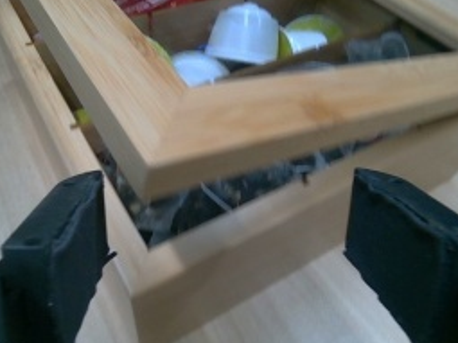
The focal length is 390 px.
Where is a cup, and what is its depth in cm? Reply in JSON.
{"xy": [243, 42], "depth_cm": 23.0}
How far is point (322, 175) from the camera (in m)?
0.157
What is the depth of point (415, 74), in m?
0.160
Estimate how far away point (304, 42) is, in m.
0.237
